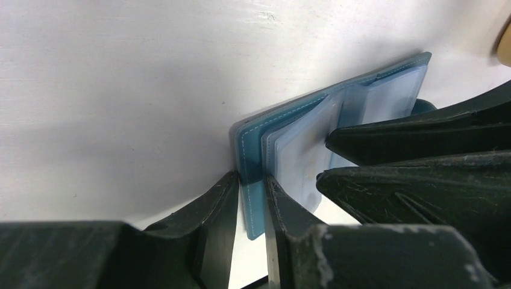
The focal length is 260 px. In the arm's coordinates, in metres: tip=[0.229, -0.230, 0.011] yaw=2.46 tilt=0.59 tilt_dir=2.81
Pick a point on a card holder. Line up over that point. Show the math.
Card holder: at (249, 133)
Where the gripper would land: (250, 175)
Error right in the image ≈ 0.001 m
Error up in the image ≈ 0.029 m
Image right, in the arm's axes = (cos(yaw), sin(yaw)) = (cos(2.46), sin(2.46)) = (-0.777, 0.630)
Image up, in the arm's axes = (-sin(yaw), cos(yaw)) = (-0.630, -0.777)
Move = error right * image right + error up * image up = 0.001 * (-0.777, 0.630) + 0.029 * (-0.630, -0.777) = (-0.019, -0.022) m
Target = tip + move = (0.229, -0.230) + (-0.019, -0.022) = (0.210, -0.252) m
Distance to move = sqrt((-0.019)^2 + (-0.022)^2) = 0.029 m
Lined up before moving (within 0.02 m)? 0.029 >= 0.02, so no
